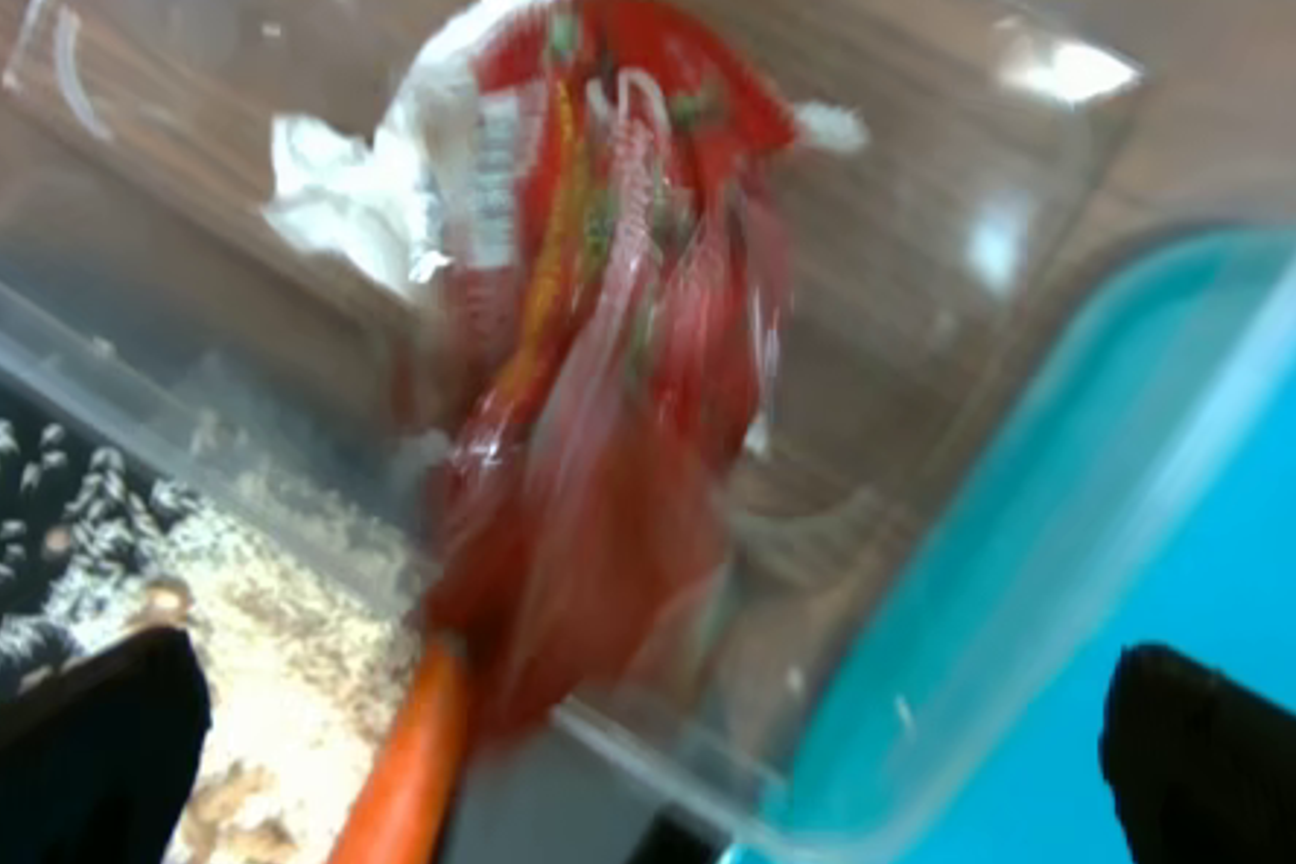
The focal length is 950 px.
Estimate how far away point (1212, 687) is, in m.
0.08
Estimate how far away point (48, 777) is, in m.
0.07
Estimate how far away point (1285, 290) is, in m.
0.23
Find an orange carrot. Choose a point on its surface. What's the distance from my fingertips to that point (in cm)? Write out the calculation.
Where the fingertips would meet: pixel (647, 680), depth ≈ 9.5 cm
Orange carrot: pixel (436, 710), depth ≈ 26.5 cm
Forward = object depth - fingertip depth = 26.5 - 9.5 = 17.0 cm
Right of the fingertips ≈ -6.1 cm
Down from the fingertips ≈ 6.9 cm
Distance = √(forward² + right² + down²) = √(17.0² + (-6.1)² + 6.9²) = 19.3 cm
